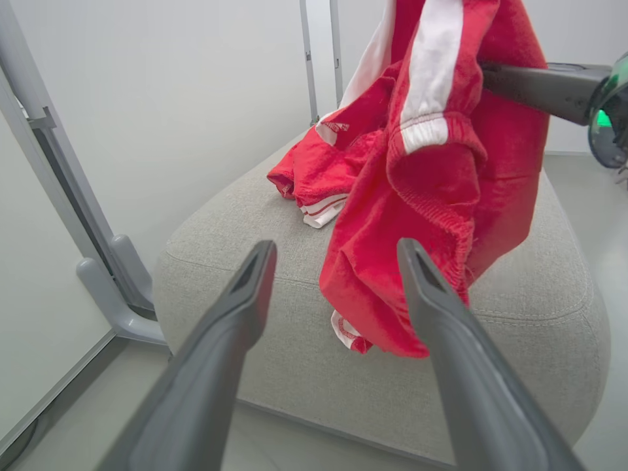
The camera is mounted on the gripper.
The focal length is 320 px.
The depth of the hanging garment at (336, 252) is 9.1 inches.
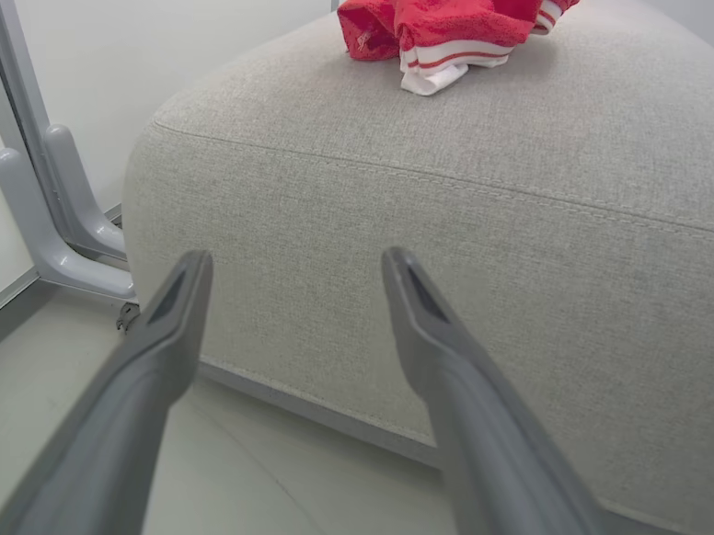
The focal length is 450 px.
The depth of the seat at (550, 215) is 10.3 inches.
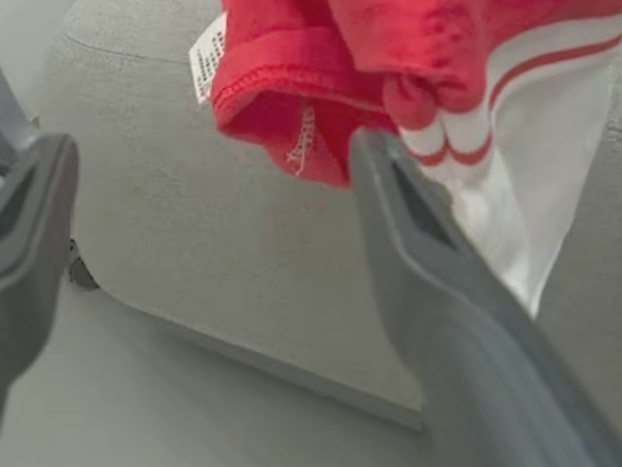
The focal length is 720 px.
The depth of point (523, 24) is 7.0 inches.
